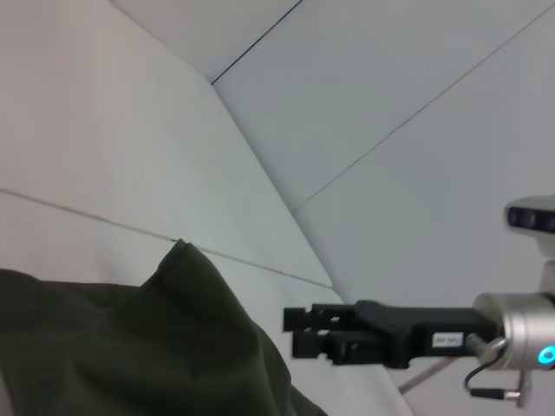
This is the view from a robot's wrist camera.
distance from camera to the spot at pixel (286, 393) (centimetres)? 51.3
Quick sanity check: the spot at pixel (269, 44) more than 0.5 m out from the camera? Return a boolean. true
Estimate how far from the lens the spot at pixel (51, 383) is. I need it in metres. 0.314
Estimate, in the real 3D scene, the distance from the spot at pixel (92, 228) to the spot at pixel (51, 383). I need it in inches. 6.5
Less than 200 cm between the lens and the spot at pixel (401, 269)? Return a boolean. true
